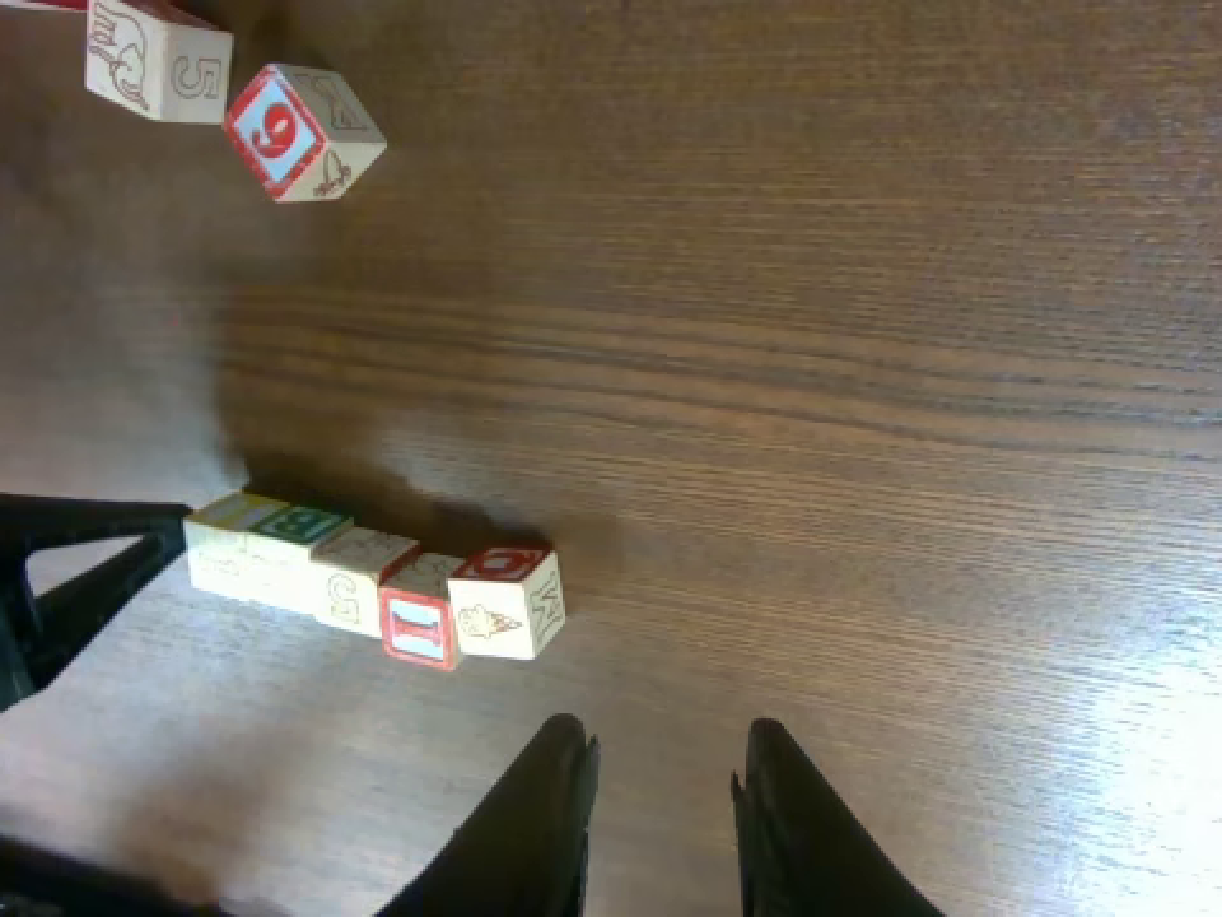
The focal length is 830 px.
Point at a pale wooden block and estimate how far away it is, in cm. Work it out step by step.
Location: (505, 589)
Edges: (451, 603), (563, 603)
Size in the image = 563 - 451 = 112 px
True size ≈ 4.1 cm
Distance from the camera = focal length · true size / size in the image = 830 · 4.1 / 112 = 30.4 cm
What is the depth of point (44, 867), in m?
0.500
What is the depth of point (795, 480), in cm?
26.9
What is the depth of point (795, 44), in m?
0.227
